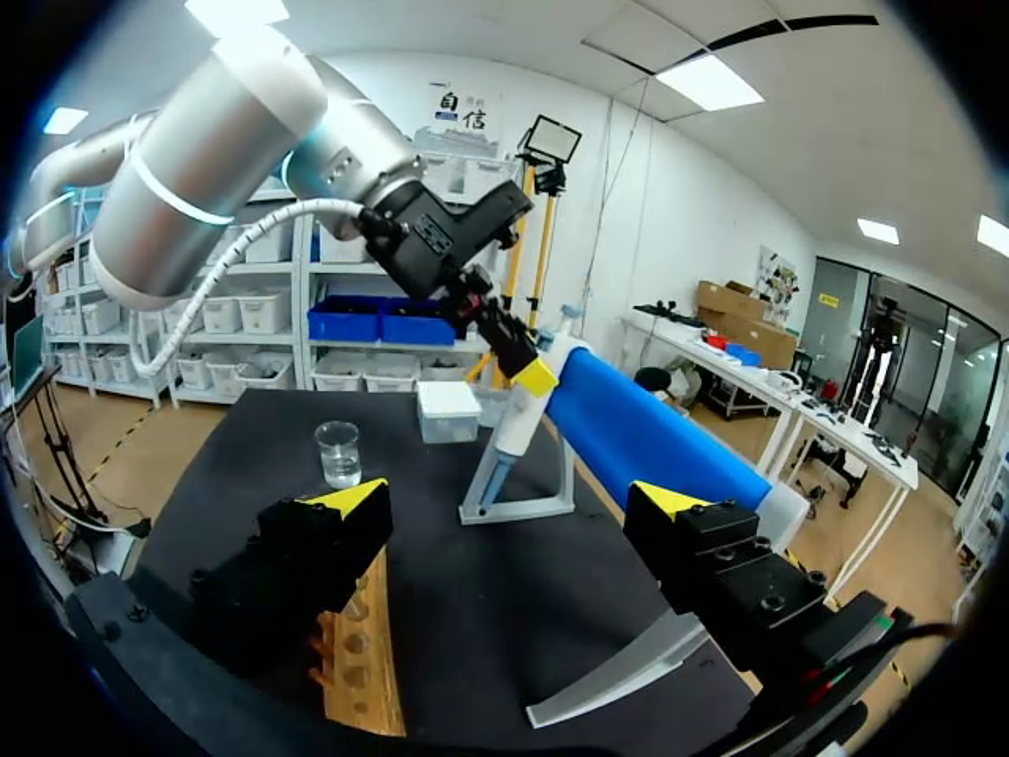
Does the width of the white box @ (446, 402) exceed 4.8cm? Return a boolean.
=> True
